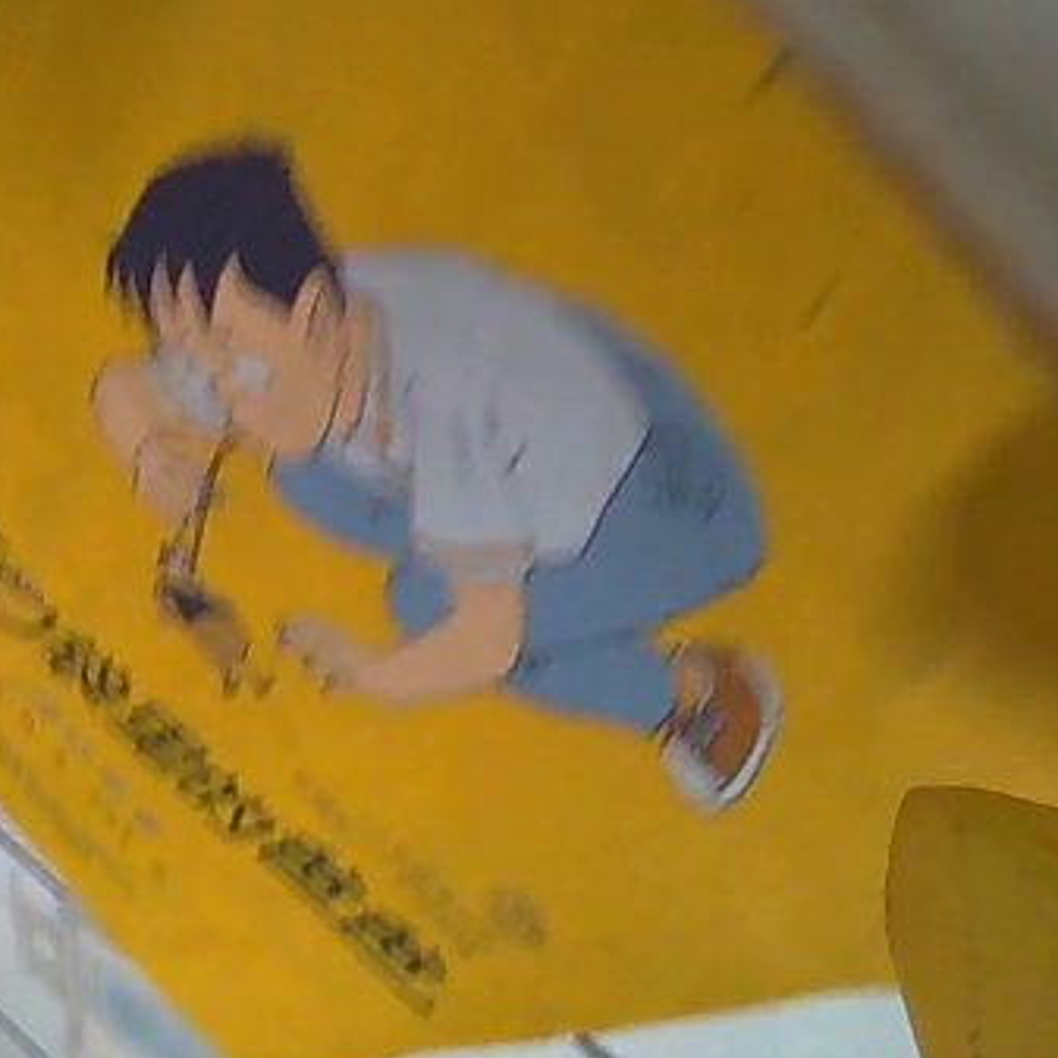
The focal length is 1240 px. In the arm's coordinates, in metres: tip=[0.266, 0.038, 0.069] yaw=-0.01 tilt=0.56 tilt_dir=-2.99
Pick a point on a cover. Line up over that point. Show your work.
Cover: at (415, 456)
Going straight down, the gripper lands at: (649, 528)
Gap right in the picture: about -0.028 m
Gap up in the picture: about 0.000 m
Picture right, in the arm's axes = (cos(yaw), sin(yaw)) = (cos(-0.01), sin(-0.01)) = (1.000, -0.010)
Picture up, in the arm's axes = (-sin(yaw), cos(yaw)) = (0.010, 1.000)
Move = gap right * picture right + gap up * picture up = -0.028 * (1.000, -0.010) + 0.000 * (0.010, 1.000) = (-0.028, 0.000) m
Goal = tip + move = (0.266, 0.038) + (-0.028, 0.000) = (0.238, 0.038) m
Distance to move = sqrt((-0.028)^2 + 0.000^2) = 0.028 m
Lined up before moving (within 0.02 m)? 0.028 >= 0.02, so no
